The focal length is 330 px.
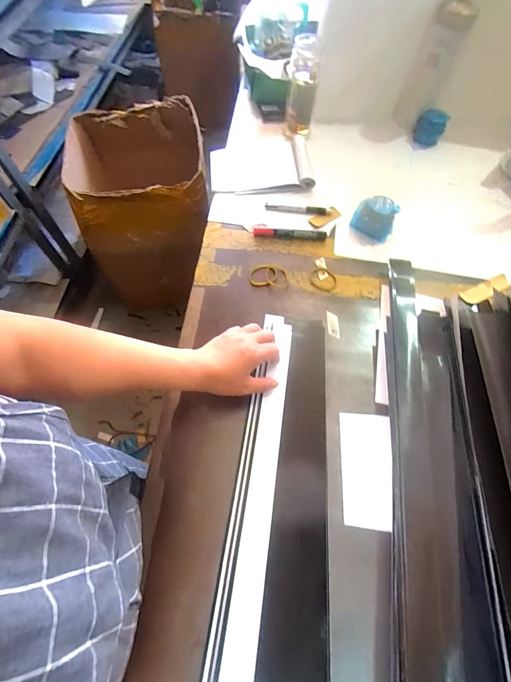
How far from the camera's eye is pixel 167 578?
0.404 m

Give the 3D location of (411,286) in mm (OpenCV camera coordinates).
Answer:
(265, -93, 555)

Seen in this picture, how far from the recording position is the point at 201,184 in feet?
3.714

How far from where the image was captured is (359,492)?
437 millimetres

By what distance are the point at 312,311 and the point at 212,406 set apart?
0.751ft

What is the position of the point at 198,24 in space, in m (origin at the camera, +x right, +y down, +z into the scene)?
(-0.351, -1.960, 2.030)

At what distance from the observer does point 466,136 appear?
70.3 cm

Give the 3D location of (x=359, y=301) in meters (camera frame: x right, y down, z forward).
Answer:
(0.180, -0.069, 0.568)

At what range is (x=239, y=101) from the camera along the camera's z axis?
87.0cm

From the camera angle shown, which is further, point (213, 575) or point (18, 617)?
point (213, 575)

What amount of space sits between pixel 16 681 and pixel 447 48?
3.388ft

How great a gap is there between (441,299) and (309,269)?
9.00 inches

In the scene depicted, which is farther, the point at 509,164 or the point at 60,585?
the point at 509,164

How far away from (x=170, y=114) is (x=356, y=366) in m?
1.329

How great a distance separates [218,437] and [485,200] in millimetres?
710

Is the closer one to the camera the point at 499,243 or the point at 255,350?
the point at 255,350

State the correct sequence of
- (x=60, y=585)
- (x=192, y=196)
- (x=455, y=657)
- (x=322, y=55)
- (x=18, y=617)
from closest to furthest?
(x=18, y=617), (x=60, y=585), (x=455, y=657), (x=322, y=55), (x=192, y=196)

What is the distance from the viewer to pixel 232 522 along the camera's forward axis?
434 millimetres

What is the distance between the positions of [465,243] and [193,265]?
522mm

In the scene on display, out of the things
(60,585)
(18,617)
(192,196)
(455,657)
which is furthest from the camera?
(192,196)

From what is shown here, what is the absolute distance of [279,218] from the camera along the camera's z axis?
664mm

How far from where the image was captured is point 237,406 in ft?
1.580

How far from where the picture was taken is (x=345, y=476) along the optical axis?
1.478 ft
